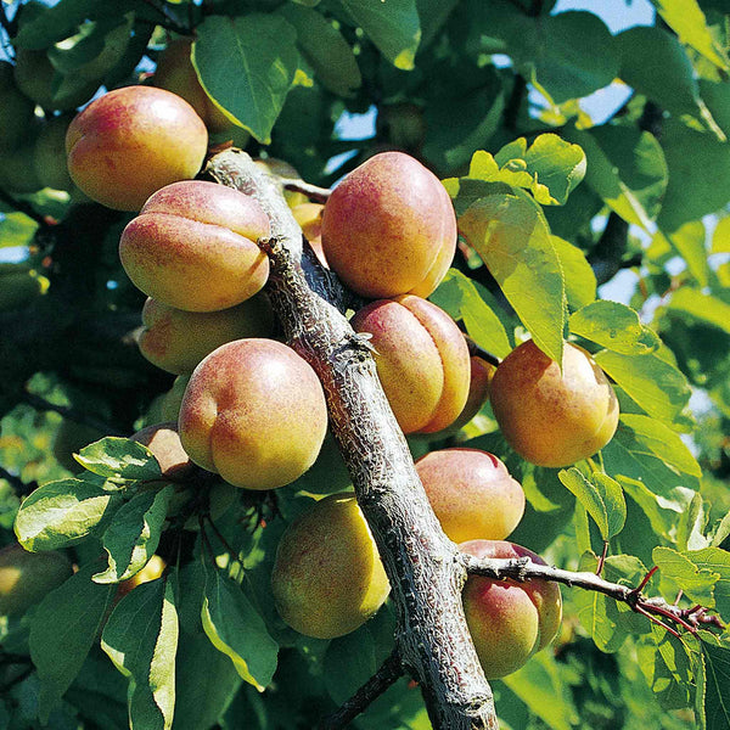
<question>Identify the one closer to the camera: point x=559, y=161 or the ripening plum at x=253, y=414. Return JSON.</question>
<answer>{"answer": "ripening plum at x=253, y=414"}</answer>
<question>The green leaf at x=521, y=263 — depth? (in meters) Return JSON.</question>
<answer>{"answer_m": 0.403}</answer>
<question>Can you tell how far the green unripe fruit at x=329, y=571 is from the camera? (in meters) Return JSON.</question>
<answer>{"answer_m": 0.371}</answer>
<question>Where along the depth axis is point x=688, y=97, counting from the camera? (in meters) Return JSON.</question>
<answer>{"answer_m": 0.526}</answer>
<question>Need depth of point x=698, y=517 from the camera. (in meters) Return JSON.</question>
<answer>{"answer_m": 0.394}</answer>
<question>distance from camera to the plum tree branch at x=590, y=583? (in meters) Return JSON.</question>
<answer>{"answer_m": 0.352}</answer>
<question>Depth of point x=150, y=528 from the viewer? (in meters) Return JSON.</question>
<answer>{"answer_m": 0.355}</answer>
